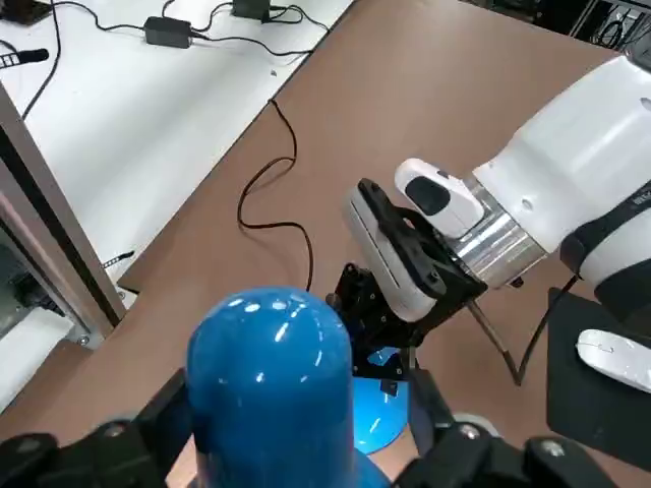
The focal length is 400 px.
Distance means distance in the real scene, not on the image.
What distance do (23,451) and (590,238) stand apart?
1.157 ft

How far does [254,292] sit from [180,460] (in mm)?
317

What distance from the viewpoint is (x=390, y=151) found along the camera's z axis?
68.8cm

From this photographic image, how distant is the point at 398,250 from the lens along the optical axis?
0.856 feet

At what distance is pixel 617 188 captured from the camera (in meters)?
0.25

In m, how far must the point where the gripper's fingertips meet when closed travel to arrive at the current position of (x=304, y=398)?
0.04

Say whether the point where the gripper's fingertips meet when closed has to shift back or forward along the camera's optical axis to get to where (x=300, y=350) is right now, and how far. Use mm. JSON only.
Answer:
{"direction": "back", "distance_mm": 35}

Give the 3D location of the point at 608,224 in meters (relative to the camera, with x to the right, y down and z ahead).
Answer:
(0.208, -0.019, 0.289)

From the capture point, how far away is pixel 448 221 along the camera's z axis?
0.29 m

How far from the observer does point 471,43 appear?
991 millimetres

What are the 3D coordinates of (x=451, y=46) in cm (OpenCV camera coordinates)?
(30.5, -50.3, 96.8)

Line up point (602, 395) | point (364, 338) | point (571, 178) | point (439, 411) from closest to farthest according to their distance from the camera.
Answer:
point (439, 411)
point (571, 178)
point (364, 338)
point (602, 395)

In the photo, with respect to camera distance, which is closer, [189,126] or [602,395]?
[602,395]

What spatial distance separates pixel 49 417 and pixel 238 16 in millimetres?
900

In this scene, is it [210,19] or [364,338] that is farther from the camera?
[210,19]

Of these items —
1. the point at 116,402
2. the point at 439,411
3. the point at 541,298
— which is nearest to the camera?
the point at 439,411

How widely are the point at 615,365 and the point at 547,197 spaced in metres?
0.34

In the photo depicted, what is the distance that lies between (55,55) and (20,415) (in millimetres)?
679

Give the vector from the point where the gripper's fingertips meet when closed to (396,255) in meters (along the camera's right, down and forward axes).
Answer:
(0.054, -0.047, 0.105)

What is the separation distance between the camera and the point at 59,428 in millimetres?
374

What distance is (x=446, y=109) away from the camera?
2.602 feet

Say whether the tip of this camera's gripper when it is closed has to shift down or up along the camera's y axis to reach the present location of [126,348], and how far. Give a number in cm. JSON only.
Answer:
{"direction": "down", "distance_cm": 5.7}

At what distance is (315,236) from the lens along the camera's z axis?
556 mm

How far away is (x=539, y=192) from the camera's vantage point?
26.6 cm

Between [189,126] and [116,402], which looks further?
[189,126]

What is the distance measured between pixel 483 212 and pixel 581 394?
331 mm

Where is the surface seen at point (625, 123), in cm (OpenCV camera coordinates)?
(18.3, -7.8, 24.0)
